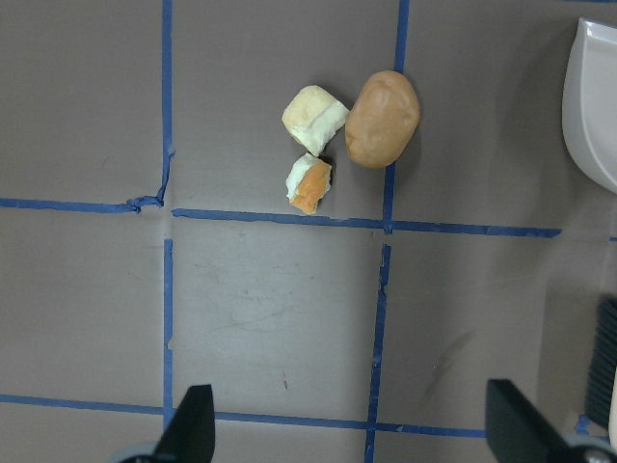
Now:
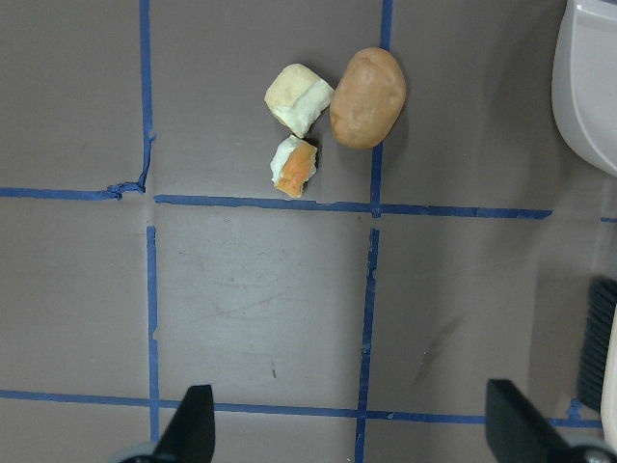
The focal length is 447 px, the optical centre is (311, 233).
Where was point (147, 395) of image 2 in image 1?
[160, 404]
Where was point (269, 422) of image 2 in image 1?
[280, 432]
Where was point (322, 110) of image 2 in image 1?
[337, 130]
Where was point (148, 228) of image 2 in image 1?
[166, 240]
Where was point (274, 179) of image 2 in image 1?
[289, 196]
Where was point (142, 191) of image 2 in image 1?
[160, 205]
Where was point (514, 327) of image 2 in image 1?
[523, 343]
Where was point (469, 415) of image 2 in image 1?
[478, 429]
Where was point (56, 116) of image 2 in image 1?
[79, 131]
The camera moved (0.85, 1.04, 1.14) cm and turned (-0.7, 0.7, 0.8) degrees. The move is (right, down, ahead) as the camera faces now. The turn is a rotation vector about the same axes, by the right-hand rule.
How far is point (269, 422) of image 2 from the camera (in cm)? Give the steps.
In image 1: (280, 432)
Lens distortion: small
Without the rotation = (280, 432) rotated by (0.7, -0.7, -0.8) degrees = (277, 426)
Disparity in x = 277 - 269 = 8 px, too small to triangulate
Depth by eye ≈ 51.8 cm
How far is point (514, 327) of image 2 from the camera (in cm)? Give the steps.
In image 1: (523, 343)
Lens distortion: small
Without the rotation = (523, 343) rotated by (0.7, -0.7, -0.8) degrees = (517, 334)
Disparity in y = 334 - 327 = 7 px, too small to triangulate
Depth by eye ≈ 49.0 cm
